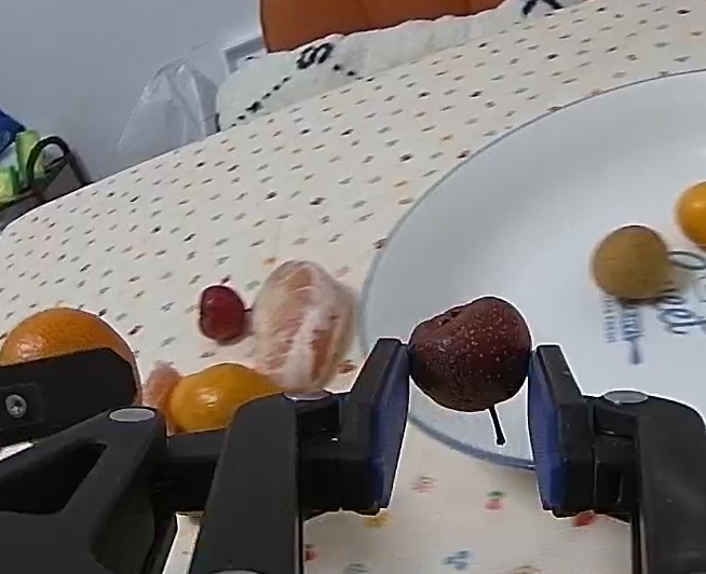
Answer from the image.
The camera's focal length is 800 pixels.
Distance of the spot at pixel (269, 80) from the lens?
89.9 centimeters
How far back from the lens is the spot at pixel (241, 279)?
41.4 centimeters
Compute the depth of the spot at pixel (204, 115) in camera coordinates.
170.8 centimeters
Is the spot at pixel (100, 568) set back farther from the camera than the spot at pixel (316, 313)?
no
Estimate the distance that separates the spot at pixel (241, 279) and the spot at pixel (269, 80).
53.8 centimeters
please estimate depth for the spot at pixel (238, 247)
44.7 centimeters
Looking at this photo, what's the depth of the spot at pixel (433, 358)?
13.8 centimeters
